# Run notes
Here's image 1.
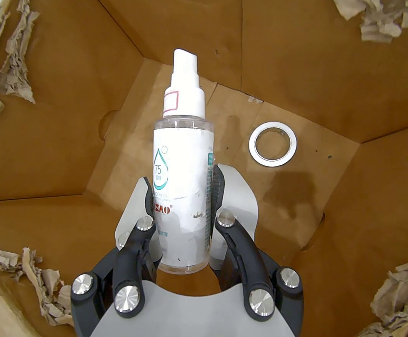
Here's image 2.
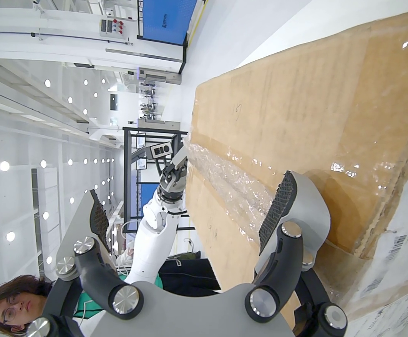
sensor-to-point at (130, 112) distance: 5.683 meters
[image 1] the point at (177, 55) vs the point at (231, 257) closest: the point at (231, 257)
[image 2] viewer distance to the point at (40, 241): 4.261 meters
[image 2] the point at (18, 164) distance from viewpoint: 3.728 meters
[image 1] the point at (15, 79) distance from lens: 0.139 meters
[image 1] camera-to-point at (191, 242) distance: 0.094 meters
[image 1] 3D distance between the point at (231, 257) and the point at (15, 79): 0.207 meters
